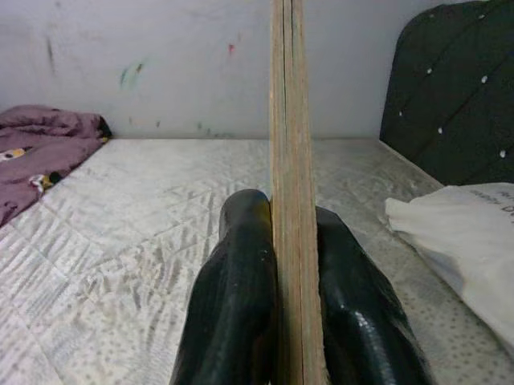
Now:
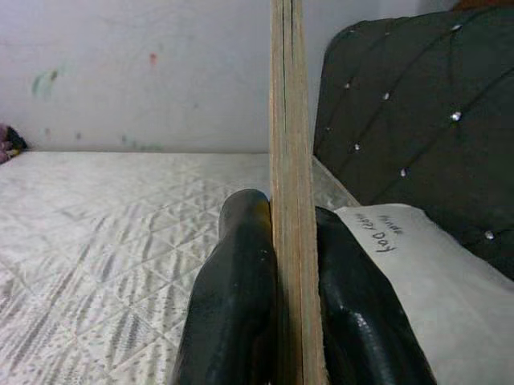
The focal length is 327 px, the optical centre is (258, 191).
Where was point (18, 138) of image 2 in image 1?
[107, 126]
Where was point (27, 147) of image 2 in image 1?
[113, 135]
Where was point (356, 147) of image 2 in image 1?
[440, 130]
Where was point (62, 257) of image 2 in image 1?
[191, 231]
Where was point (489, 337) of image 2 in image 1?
out of view
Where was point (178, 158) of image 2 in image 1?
[253, 144]
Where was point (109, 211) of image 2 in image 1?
[213, 192]
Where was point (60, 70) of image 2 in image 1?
[145, 62]
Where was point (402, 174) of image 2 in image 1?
[502, 155]
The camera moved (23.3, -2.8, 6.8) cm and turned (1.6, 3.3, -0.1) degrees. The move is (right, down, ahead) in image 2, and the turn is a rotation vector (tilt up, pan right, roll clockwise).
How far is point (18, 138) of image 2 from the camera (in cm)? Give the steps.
Match in image 1: (107, 126)
Lens distortion: small
With the camera's turn undone = (107, 126) rotated by (-1.6, -3.3, 0.1) degrees = (84, 133)
Disparity in x = 84 - 18 = 66 px
Pixels from centre = 84 - 258 = -174 px
Depth = (focal length * move right - pixels from centre * move ahead) / disparity = (327 * 23.3 - (-174) * 6.8) / 66 = (7619.1 - (-1183.2)) / 66 = 8802.3 / 66 = 133.4 cm
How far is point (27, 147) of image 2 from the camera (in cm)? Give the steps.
Match in image 1: (113, 135)
Lens distortion: small
With the camera's turn undone = (113, 135) rotated by (-1.6, -3.3, 0.1) degrees = (91, 143)
Disparity in x = 91 - 27 = 64 px
Pixels from centre = 91 - 258 = -167 px
Depth = (focal length * move right - pixels from centre * move ahead) / disparity = (327 * 23.3 - (-167) * 6.8) / 64 = (7619.1 - (-1135.6)) / 64 = 8754.7 / 64 = 136.8 cm
